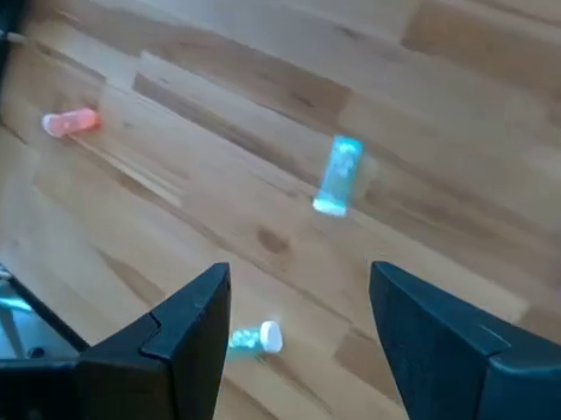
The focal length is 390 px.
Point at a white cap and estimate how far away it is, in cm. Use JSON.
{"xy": [270, 336], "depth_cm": 36.7}
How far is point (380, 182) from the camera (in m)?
0.321
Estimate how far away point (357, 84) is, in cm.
32.2
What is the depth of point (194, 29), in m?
0.384
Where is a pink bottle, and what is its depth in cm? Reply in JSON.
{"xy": [61, 125], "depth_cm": 45.2}
